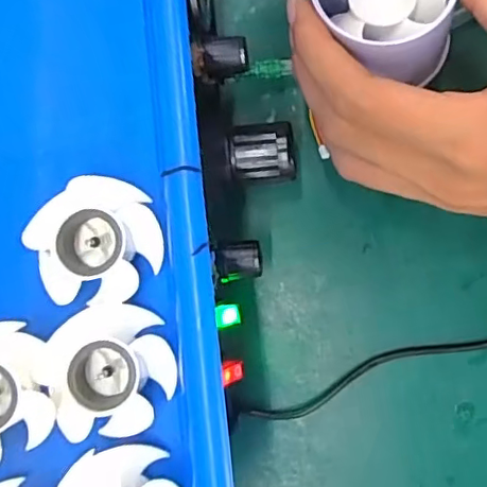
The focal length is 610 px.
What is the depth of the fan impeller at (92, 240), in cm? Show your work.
Opposite edges: (21, 240), (164, 240)
True size ~ 5.1 cm
Apparent size = 164 - 21 = 143 px
Depth = focal length * true size / apparent size = 610 * 5.1 / 143 = 21.8 cm
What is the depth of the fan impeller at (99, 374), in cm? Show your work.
Opposite edges: (37, 374), (178, 373)
True size ~ 4.8 cm
Apparent size = sqrt((178 - 37)**2 + (374 - 373)**2) = 141 px
Depth = focal length * true size / apparent size = 610 * 4.8 / 141 = 20.8 cm
